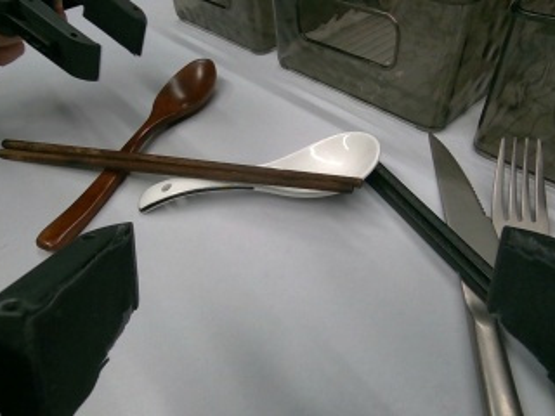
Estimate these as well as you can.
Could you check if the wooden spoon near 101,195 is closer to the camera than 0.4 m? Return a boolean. true
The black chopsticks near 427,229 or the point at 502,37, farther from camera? The point at 502,37 is more distant.
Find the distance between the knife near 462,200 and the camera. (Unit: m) 0.189 m.
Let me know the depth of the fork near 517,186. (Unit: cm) Roughly 19.1 cm.
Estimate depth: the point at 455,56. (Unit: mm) Roughly 196 mm.
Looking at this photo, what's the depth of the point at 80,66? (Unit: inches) About 7.5 in from the camera.
